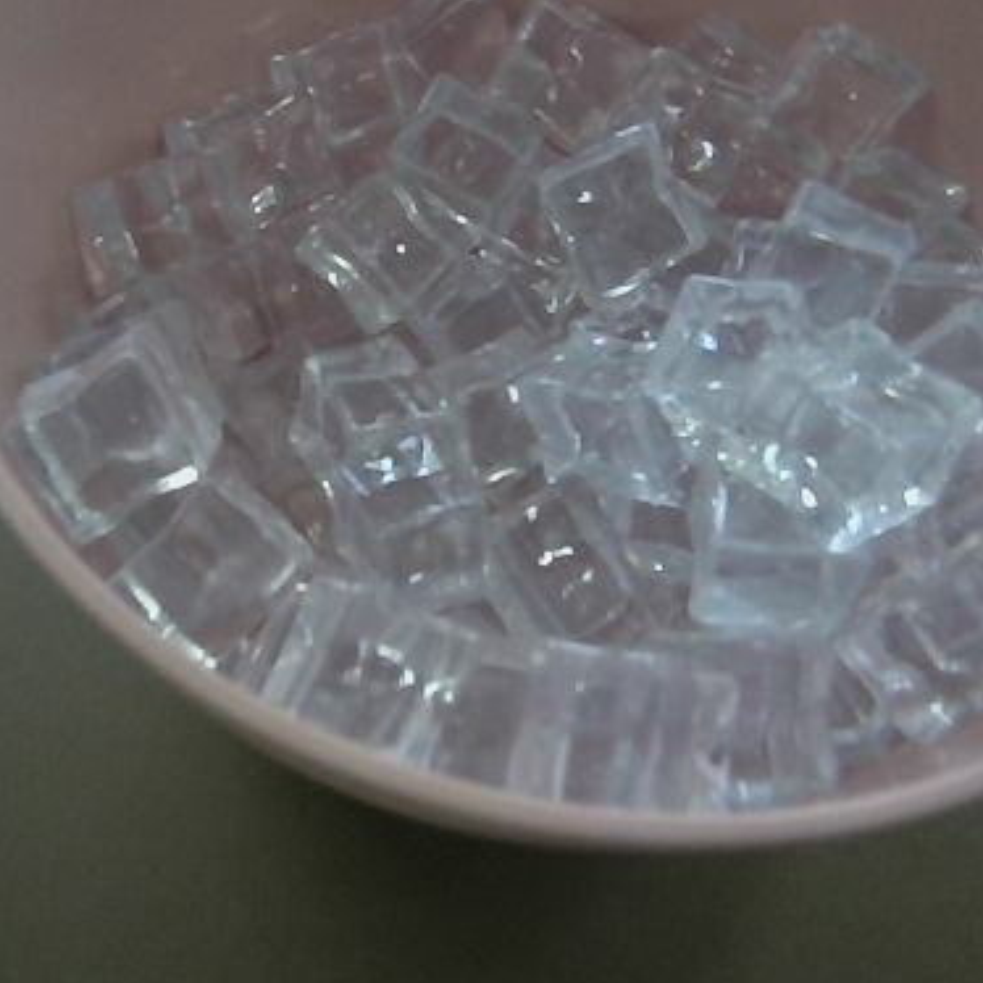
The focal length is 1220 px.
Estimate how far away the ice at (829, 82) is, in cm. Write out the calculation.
Physical size ~ 2.4 cm
Edge pixels: (790, 56), (893, 124)
Size in the image = sqrt((893 - 790)**2 + (124 - 56)**2) = 123 px
Depth = focal length * physical size / size in the image = 1220 * 2.4 / 123 = 23.8 cm
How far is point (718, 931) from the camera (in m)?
0.220
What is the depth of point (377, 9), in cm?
24.4
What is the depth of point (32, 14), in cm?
20.0
